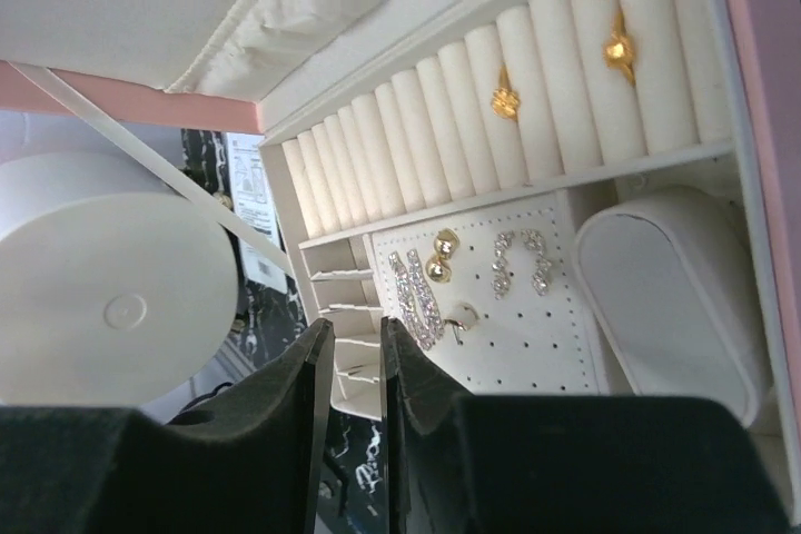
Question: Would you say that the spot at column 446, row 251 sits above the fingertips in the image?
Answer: Yes.

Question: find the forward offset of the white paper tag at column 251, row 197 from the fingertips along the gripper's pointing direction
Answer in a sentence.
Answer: Counting only the direction the gripper points, the white paper tag at column 251, row 197 is ahead of the jaw tips by 271 mm.

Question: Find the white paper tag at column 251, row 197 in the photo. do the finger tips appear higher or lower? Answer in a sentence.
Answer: In the photo, the finger tips appear lower than the white paper tag at column 251, row 197.

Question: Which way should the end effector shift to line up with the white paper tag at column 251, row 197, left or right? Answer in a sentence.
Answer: With the gripper as reference, the white paper tag at column 251, row 197 sits to the left.

